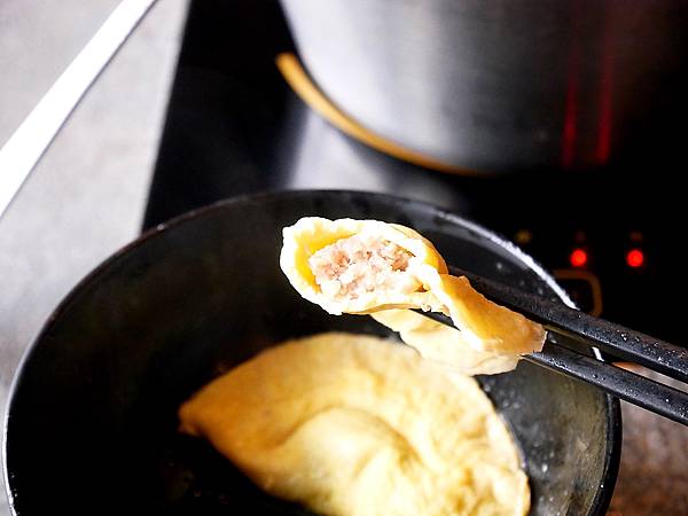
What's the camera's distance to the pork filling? 11.7 inches
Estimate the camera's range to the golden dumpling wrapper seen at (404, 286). 11.4 inches
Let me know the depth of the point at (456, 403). 15.1 inches
